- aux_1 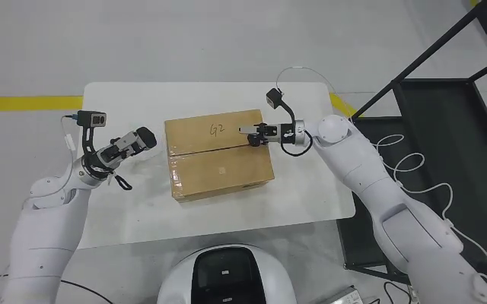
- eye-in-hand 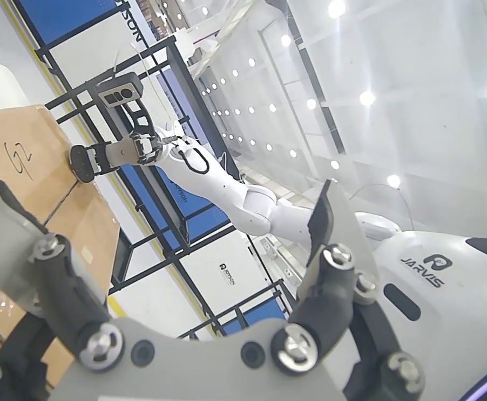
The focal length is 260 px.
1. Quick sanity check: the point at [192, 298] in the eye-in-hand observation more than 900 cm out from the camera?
No
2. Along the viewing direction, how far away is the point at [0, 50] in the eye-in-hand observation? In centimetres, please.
166 cm
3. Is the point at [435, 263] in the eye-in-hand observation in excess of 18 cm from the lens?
Yes
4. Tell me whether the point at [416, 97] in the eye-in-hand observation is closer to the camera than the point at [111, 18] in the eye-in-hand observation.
No
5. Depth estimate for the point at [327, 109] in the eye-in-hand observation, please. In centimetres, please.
539 cm
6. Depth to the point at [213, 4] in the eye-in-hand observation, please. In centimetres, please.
499 cm
